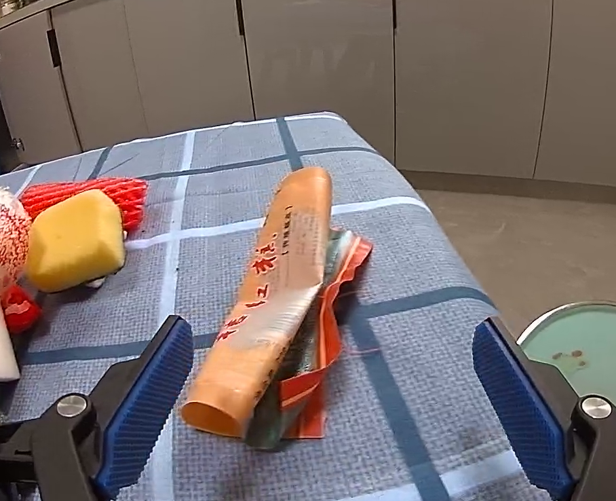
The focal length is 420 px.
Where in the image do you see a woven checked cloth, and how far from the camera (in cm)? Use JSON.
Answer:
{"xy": [262, 480], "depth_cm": 15.3}

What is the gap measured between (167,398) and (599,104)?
124.3 centimetres

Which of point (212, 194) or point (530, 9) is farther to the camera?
point (530, 9)

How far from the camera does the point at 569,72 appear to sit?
0.884 m

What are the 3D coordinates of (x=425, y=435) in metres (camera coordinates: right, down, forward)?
(0.048, 0.079, 0.160)

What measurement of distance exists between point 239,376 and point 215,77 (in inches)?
47.44

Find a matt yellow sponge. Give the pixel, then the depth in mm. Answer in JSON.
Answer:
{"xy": [76, 250], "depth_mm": 230}

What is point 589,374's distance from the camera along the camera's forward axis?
35.8cm

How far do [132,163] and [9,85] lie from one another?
1.637 meters

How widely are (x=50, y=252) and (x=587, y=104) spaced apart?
122.4 centimetres

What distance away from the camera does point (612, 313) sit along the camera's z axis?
12.31 inches

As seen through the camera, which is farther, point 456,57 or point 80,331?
point 456,57

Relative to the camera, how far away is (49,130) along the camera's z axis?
58.60 inches

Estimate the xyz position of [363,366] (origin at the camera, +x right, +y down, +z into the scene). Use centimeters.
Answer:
(2.6, 5.6, 19.6)

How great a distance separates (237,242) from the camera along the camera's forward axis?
290 mm

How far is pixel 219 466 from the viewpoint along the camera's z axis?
0.159 m

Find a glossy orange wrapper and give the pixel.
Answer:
(262, 303)

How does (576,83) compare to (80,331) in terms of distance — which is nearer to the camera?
(80,331)

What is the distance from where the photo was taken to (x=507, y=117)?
1.019 m

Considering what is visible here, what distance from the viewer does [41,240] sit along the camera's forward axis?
23.8cm
